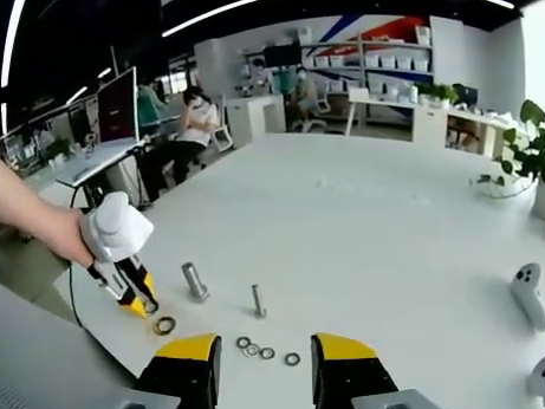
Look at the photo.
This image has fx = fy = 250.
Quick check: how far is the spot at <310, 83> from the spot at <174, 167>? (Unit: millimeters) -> 3271 mm
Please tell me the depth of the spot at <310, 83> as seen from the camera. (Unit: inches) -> 177.2 in
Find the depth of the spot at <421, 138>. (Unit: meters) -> 2.503 m
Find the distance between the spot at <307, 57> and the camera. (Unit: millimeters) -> 5229 mm
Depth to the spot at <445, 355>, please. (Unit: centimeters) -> 21.9 cm
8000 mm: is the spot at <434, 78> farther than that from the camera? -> no
